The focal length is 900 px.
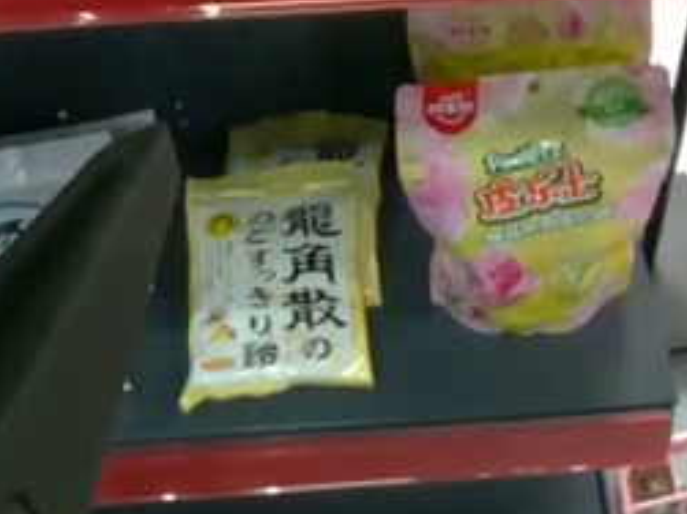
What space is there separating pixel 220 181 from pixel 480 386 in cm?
26.3

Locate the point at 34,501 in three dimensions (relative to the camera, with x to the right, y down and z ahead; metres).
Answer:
(-0.027, 0.021, 0.084)

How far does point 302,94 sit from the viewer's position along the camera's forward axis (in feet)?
2.551

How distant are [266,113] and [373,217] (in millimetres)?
149

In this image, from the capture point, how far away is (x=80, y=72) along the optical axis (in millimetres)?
769

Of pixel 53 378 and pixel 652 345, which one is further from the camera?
pixel 652 345

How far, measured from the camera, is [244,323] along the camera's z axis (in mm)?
681

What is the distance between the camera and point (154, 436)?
65.6 centimetres

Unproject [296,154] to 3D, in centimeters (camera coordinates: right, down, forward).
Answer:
(-3.6, -8.7, 76.4)

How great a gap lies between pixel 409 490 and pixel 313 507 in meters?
0.108

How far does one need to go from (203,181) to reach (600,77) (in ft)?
1.098

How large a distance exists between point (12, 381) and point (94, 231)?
2.3cm

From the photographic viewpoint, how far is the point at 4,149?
0.764 meters

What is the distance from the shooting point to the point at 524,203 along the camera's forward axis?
58.4cm

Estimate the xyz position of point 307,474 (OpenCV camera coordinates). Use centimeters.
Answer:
(-2.2, 15.9, 67.4)

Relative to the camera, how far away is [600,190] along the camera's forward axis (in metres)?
0.574

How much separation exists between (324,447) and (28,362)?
588 mm

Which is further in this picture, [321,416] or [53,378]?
[321,416]

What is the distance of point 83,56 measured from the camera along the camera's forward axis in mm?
759

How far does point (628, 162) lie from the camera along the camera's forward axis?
0.561m
